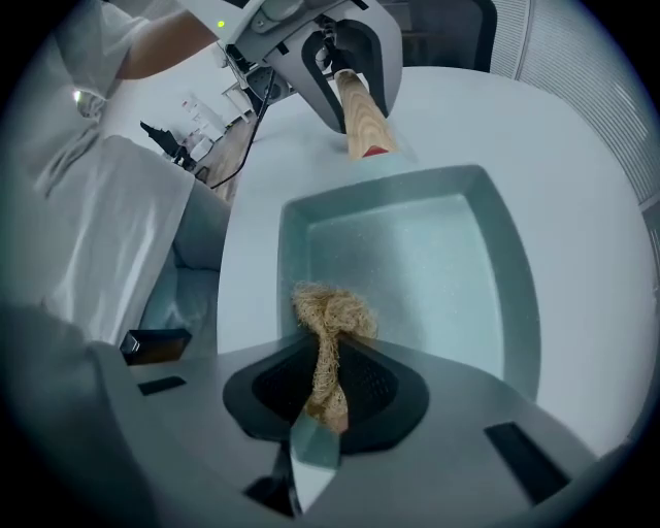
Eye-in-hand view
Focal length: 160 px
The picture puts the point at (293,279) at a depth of 11.8 centimetres.
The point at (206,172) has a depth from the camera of 155.5 centimetres.
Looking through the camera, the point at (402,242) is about 10.8 centimetres away.
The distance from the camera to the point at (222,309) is 14.5 centimetres.
